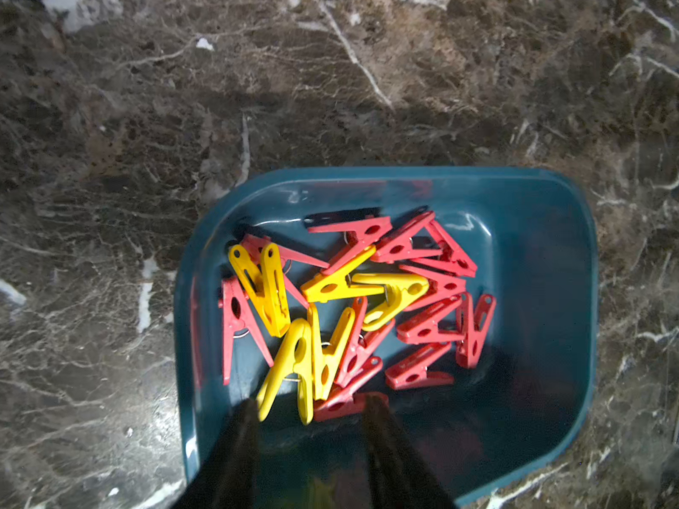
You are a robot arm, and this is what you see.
Q1. distance from camera to point column 510, row 407? (Unit: inches)
A1. 8.9 in

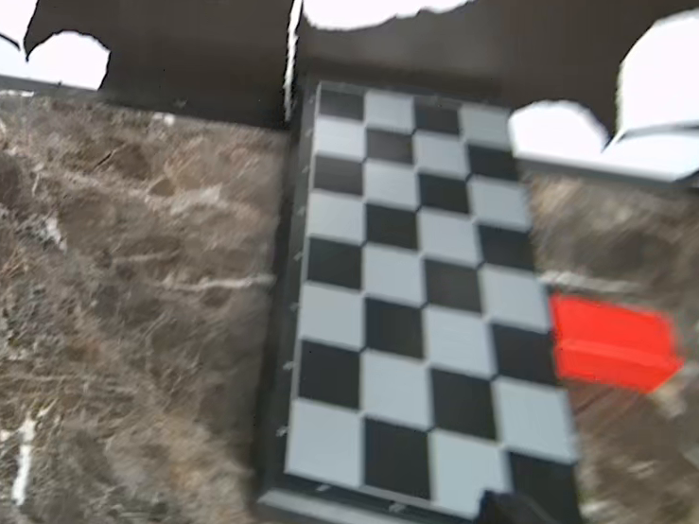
Q2. distance from camera to the board @ column 422, row 299? (Unit: inches)
A2. 14.9 in

